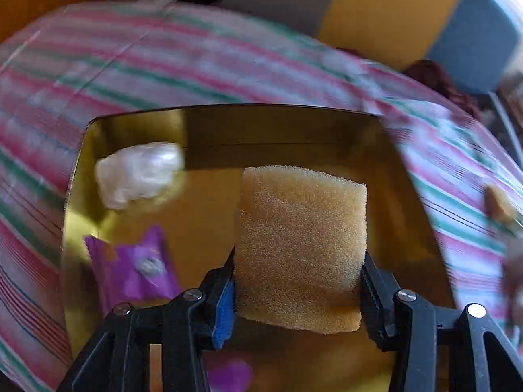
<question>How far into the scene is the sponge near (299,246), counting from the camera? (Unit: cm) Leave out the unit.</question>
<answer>9.7</answer>
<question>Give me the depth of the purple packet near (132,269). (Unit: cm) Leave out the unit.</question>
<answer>12.2</answer>
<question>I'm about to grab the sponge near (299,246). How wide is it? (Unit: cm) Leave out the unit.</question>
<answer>5.4</answer>
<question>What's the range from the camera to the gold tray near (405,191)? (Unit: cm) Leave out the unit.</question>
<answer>21.9</answer>
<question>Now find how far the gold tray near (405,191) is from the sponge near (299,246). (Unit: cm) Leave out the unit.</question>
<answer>15.8</answer>
